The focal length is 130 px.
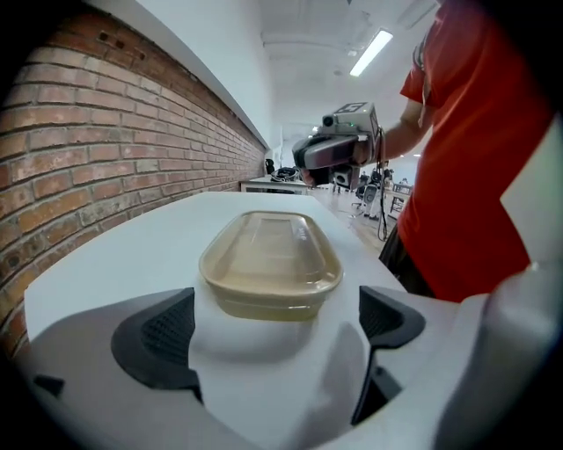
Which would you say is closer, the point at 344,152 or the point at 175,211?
the point at 344,152

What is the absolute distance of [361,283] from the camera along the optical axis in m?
0.140

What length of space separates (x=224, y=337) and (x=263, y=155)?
10.572 feet

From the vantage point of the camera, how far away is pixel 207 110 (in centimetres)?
67.5

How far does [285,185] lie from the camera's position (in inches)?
57.91

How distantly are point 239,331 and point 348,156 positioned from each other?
251mm

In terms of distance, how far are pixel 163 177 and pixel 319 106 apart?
11.766ft

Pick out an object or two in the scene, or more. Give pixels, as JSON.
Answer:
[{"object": "container", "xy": [270, 264]}]

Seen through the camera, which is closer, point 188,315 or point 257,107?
point 188,315

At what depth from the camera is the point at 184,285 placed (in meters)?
0.123

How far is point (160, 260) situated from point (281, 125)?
358.5 cm

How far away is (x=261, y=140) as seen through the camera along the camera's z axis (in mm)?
2076

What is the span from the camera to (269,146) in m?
2.661

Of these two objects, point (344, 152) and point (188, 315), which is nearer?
point (188, 315)

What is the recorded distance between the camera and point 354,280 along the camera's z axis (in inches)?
5.73

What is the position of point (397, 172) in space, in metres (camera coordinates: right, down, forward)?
(3.452, -1.574, 3.119)

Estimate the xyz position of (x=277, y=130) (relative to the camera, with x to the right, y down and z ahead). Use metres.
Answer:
(-0.116, -2.289, 2.824)

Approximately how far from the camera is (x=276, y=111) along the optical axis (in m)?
2.602
